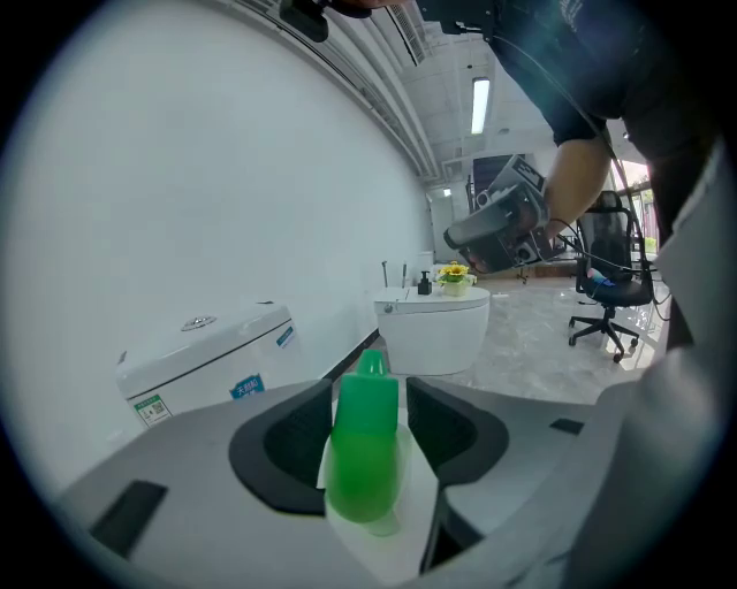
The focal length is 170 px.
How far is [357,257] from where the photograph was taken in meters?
1.324

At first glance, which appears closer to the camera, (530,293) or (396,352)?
(396,352)

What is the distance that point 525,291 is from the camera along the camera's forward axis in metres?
2.196

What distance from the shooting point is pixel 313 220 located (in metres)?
0.956

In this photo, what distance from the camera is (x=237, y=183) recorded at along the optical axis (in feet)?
1.876

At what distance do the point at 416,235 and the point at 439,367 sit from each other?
2.124 metres

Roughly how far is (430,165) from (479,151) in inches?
51.07

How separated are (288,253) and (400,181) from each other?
7.086ft

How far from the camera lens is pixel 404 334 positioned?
1.083 metres

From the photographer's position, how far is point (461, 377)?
1042 mm

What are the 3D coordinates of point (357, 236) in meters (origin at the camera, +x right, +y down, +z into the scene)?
(-0.086, -0.454, 1.330)

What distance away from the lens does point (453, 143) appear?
2.945 metres

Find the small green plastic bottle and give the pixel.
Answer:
[366, 443]

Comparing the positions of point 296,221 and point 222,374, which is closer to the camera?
point 222,374

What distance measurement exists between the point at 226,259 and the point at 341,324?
0.780 meters

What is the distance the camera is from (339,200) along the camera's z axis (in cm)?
114.6

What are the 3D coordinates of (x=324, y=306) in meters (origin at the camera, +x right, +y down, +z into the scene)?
(-0.268, 0.078, 1.029)

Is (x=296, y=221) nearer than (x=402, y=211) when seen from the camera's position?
Yes
